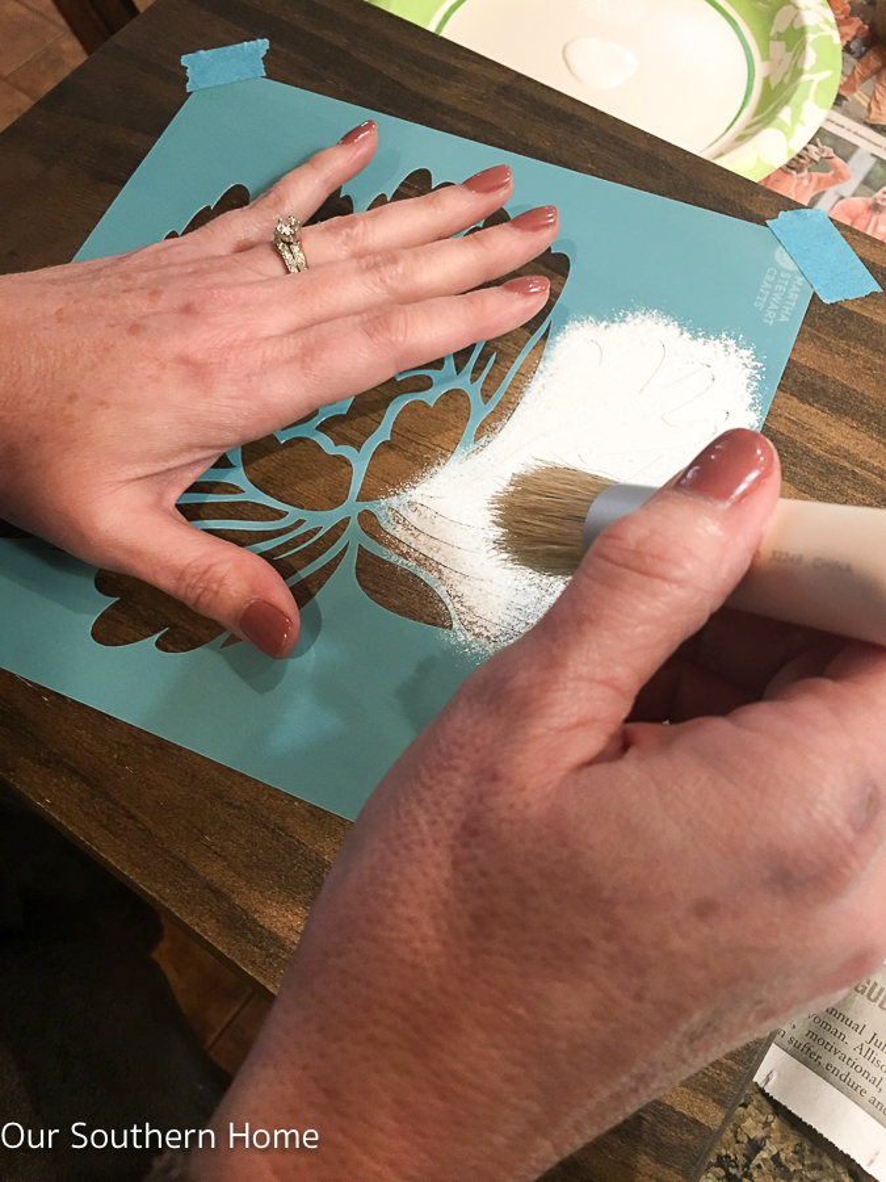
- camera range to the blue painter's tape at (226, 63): 309 millimeters.
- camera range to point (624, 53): 366 millimeters.
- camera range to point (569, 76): 365 millimeters.
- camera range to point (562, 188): 282 millimeters.
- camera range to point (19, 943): 261 millimeters.
